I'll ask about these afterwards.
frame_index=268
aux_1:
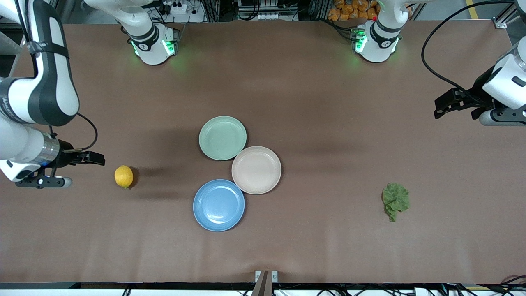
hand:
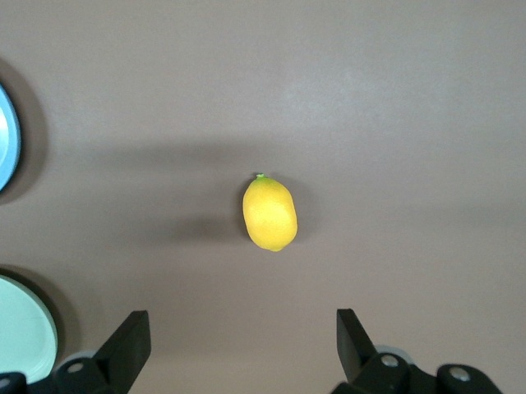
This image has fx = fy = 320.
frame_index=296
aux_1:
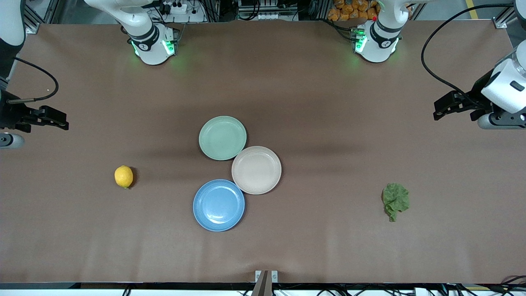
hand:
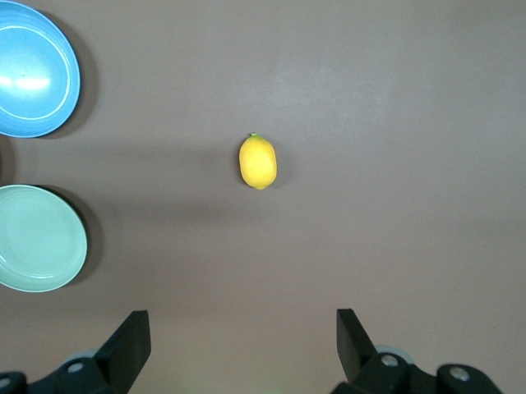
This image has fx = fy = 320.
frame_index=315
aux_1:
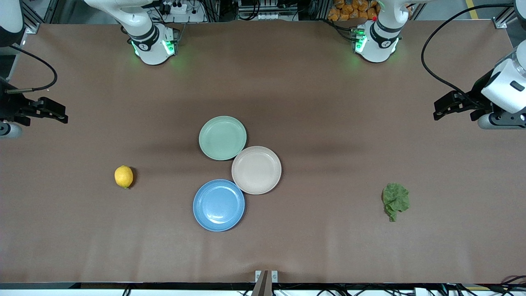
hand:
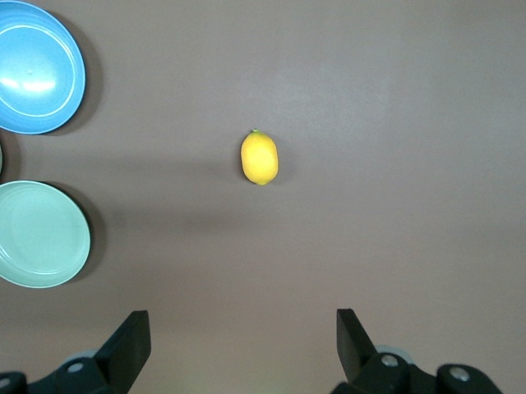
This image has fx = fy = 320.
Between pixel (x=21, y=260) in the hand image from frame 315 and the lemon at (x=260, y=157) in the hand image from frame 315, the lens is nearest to the lemon at (x=260, y=157) in the hand image from frame 315.
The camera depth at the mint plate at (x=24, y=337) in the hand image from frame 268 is 43.8 centimeters.
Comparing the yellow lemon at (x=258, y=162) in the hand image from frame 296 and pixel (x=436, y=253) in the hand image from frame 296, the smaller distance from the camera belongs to the yellow lemon at (x=258, y=162) in the hand image from frame 296.
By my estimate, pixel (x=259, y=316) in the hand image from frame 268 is 43.2 centimeters from the camera.
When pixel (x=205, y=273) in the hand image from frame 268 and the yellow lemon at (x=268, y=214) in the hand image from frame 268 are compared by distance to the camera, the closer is the yellow lemon at (x=268, y=214) in the hand image from frame 268.
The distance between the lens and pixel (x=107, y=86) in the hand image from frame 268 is 37.2 centimeters.
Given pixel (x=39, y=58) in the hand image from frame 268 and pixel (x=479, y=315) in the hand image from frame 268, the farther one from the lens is pixel (x=479, y=315) in the hand image from frame 268.
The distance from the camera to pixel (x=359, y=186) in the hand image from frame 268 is 39.3 centimeters.
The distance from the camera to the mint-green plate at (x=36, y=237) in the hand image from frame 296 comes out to 56.5 centimeters.
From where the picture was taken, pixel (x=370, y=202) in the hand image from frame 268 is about 39.7 centimeters away.
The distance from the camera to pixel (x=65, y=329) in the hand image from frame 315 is 61.5 centimeters.
